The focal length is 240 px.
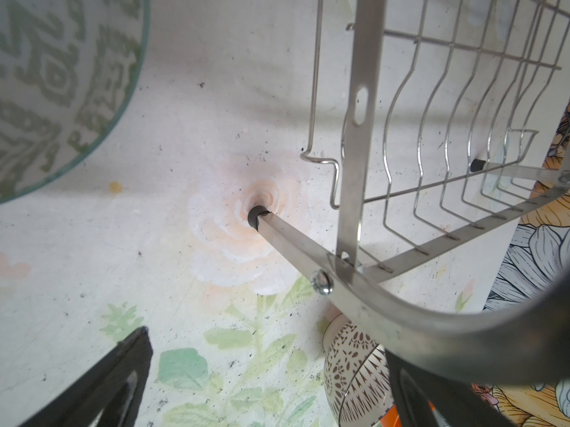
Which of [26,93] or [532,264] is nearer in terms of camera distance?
[26,93]

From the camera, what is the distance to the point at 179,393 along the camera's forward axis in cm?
18.5

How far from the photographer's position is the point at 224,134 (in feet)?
0.464

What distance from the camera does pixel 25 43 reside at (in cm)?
8.3

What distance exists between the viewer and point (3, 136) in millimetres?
79

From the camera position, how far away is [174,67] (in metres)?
0.118

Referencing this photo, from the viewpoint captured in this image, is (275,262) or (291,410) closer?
(275,262)

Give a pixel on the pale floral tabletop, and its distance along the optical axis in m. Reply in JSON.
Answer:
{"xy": [46, 295], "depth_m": 0.119}

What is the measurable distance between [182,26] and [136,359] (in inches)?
5.45

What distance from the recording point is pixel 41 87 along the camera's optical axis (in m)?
0.086

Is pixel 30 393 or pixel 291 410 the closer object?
pixel 30 393

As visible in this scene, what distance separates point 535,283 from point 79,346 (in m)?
0.758

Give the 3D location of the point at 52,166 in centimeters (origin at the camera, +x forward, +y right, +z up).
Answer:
(6.6, -6.9, 1.3)

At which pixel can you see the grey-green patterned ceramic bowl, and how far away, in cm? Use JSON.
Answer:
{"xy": [10, 103], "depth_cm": 8.3}

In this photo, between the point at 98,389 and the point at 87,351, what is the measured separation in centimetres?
10.7

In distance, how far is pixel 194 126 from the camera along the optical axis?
0.131 metres

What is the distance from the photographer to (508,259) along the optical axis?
572 mm

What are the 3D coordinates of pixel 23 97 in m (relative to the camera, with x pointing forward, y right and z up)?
(0.084, -0.101, 0.042)

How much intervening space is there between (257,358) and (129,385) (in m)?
0.162
